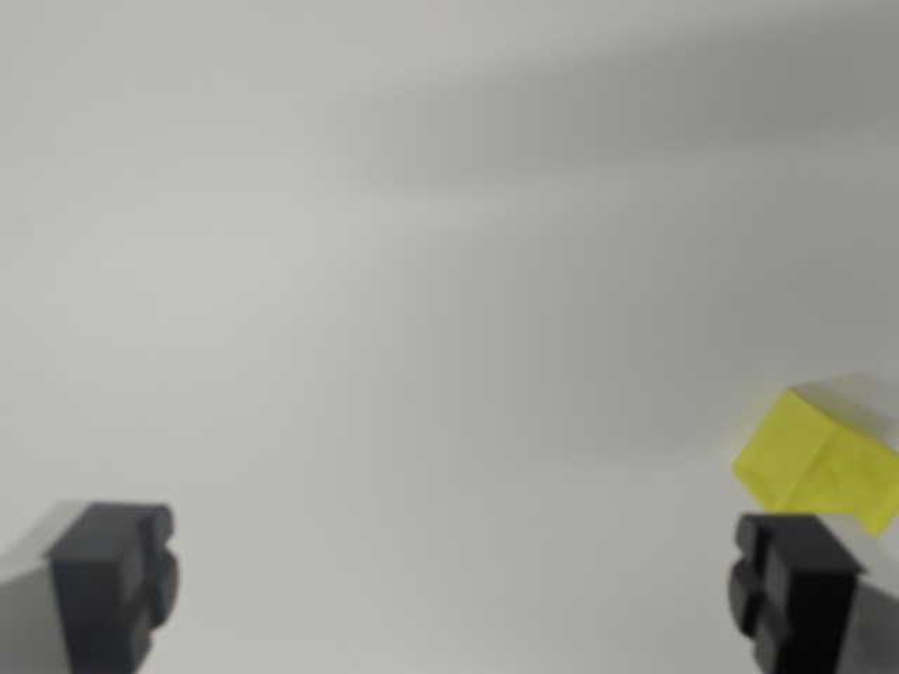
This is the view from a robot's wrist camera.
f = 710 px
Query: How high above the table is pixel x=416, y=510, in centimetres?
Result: 0.0 centimeters
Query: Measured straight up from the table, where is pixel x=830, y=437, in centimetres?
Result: 5.4 centimeters
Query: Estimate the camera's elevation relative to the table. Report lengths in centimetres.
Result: 36.2 centimeters
